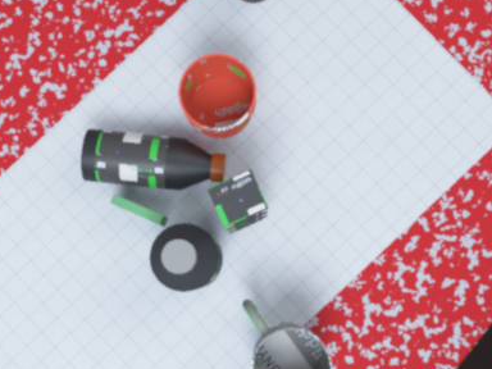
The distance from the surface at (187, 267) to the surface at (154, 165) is 14.2 cm.
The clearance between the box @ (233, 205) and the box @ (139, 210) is 5.3 cm.
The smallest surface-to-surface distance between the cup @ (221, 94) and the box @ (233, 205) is 5.2 cm.
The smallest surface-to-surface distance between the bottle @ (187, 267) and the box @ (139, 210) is 1.4 cm.
